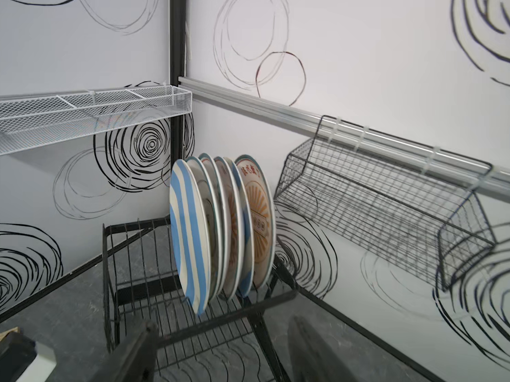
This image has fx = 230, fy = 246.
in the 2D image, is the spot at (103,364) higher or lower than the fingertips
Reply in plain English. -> The spot at (103,364) is lower in the 2D image.
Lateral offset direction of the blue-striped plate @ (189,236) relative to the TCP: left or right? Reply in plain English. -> Left, judging by the image.
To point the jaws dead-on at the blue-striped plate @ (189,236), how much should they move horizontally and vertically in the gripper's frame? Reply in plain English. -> Shift 1.5 inches to the left and 3.2 inches down.
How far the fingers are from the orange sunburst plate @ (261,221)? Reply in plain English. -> That's about 8.1 inches.
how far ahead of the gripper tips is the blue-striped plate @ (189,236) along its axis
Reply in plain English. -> Approx. 6.9 inches.
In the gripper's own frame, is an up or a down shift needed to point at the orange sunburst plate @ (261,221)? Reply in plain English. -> The gripper should go down.
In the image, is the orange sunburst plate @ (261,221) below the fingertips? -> No.
